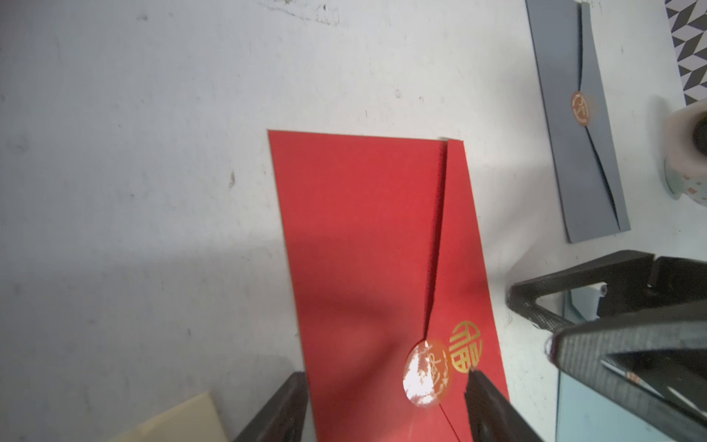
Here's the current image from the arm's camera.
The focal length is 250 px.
Question: If both were identical tools, which would look larger to this wrist camera, the envelope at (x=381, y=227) or the round orange seal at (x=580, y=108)?
Answer: the envelope

Question: After flipping this image so left swaps with right, is the round orange seal on the right or left?
Answer: left

Question: In a depth map where nearer surfaces are rendered brighter, which of the envelope or the round orange seal would appear darker?
Answer: the round orange seal

Question: In a photo editor, should I drag the round orange seal right or left to bring it horizontally closer to the envelope?
Answer: left

